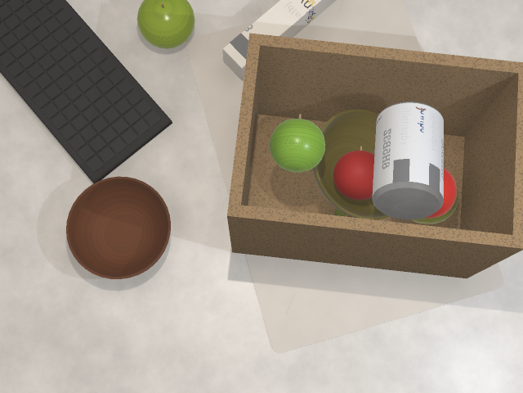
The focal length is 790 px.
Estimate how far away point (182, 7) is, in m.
1.019
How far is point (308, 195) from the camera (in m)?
1.025
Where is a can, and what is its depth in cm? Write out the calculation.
Pixel: (409, 161)
Edge pixels: (374, 160), (443, 160)
Apparent size = 443 − 374 = 69 px
Real size ≈ 7.2 cm
Depth = focal length × real size ÷ apparent size = 790 × 7.2 ÷ 69 = 82.4 cm
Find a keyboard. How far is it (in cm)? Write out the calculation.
Pixel: (76, 85)
Edge pixels: (30, 108), (105, 45)
Apparent size = √((105 − 30)² + (108 − 45)²) = 98 px
Real size ≈ 12.9 cm
Depth = focal length × real size ÷ apparent size = 790 × 12.9 ÷ 98 = 104.0 cm
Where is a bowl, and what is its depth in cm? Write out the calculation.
Pixel: (118, 228)
Edge pixels: (66, 228), (170, 228)
Apparent size = 170 − 66 = 104 px
Real size ≈ 12.6 cm
Depth = focal length × real size ÷ apparent size = 790 × 12.6 ÷ 104 = 95.7 cm
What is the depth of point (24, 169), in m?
1.033
